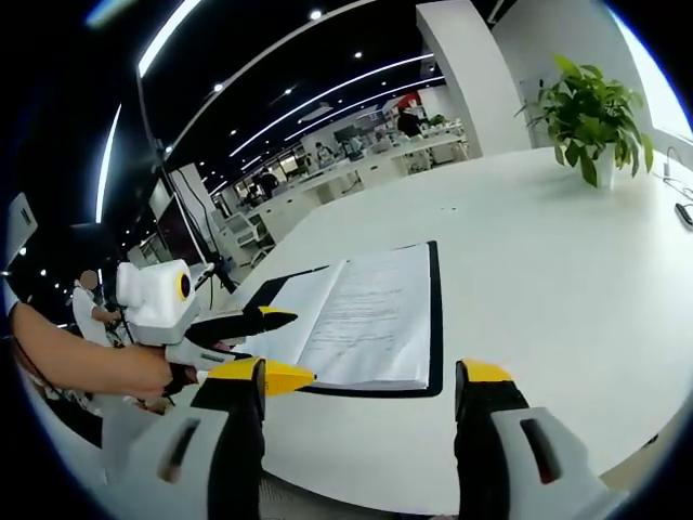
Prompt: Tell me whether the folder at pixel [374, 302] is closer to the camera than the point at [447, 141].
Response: Yes.

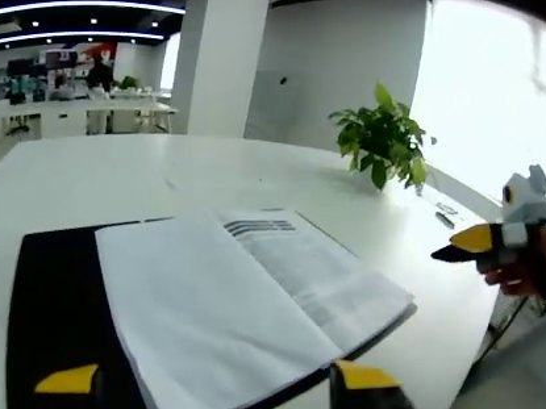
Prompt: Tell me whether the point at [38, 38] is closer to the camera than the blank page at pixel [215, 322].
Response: No.

